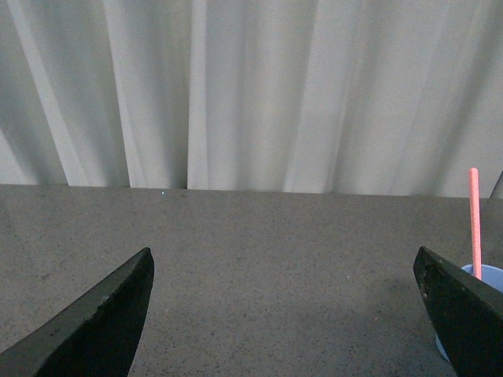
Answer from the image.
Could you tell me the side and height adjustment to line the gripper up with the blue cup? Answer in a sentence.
The horizontal and vertical correction to target the blue cup is 25.8 centimetres to the right and 18.1 centimetres down.
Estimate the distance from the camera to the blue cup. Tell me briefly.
The blue cup is at a depth of 34.5 centimetres.
